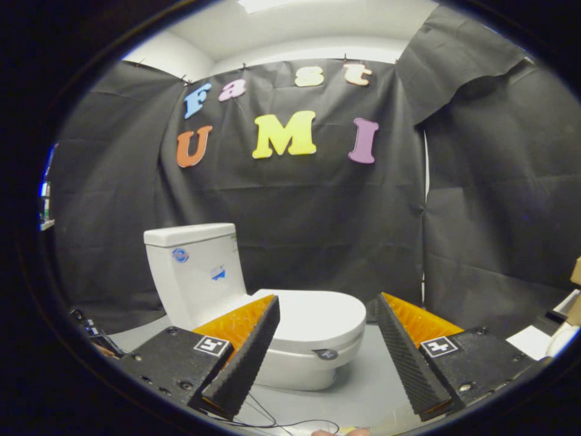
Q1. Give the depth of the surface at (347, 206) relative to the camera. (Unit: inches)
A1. Roughly 43.1 in.

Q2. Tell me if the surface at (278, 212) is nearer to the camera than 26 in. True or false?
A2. false

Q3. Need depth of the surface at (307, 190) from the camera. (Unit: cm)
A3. Roughly 112.4 cm from the viewpoint.

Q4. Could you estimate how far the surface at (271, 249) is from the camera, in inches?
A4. 48.2 in, roughly.

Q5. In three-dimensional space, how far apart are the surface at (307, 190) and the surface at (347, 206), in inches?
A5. It comes to 10.1 in.

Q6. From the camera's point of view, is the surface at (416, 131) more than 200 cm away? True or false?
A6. false

